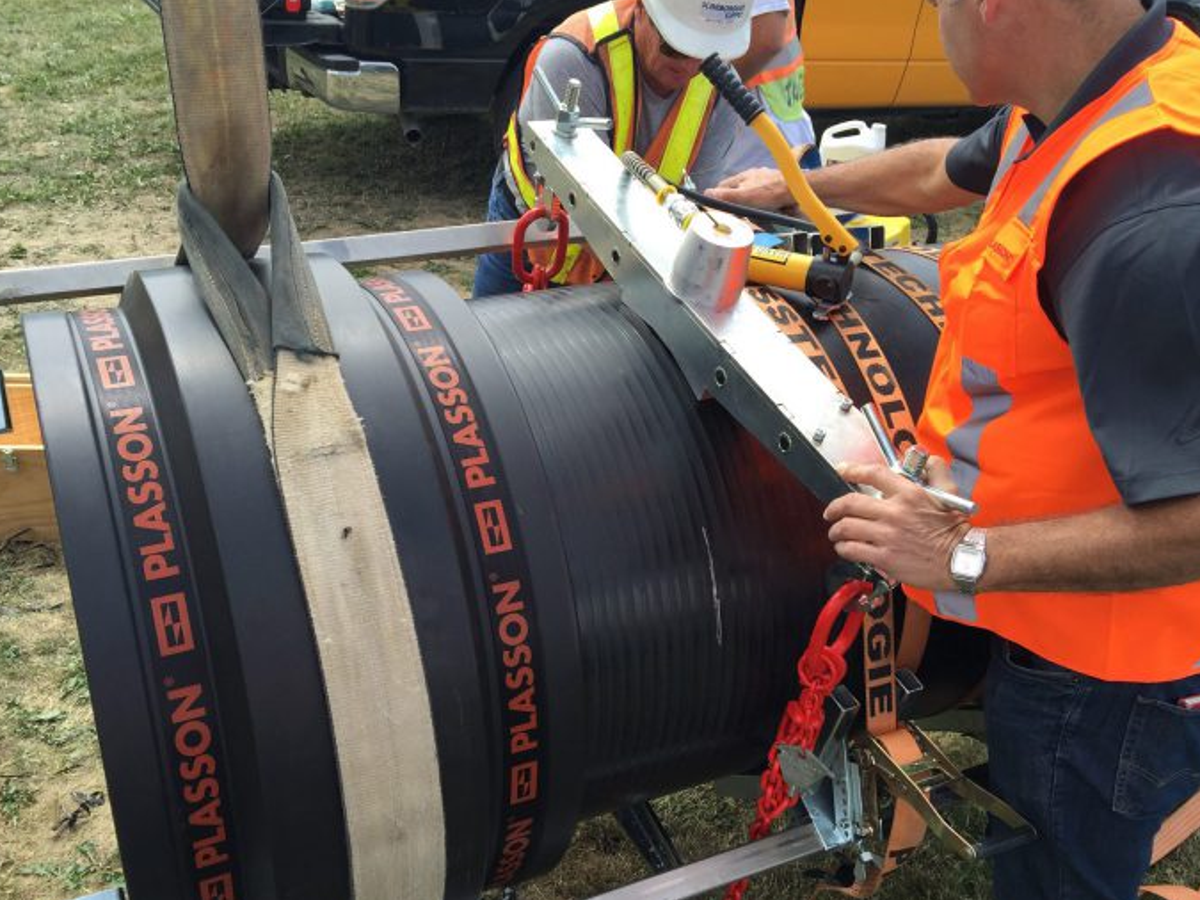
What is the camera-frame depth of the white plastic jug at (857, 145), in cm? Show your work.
Opposite edges: (819, 146), (886, 132)
Actual size across the view ≈ 18.4 cm
Size in pixels = √((886 - 819)² + (146 - 132)²) = 68 px
Focal length ≈ 1150 px
Depth = focal length · actual size / size in pixels = 1150 · 18.4 / 68 = 311.2 cm
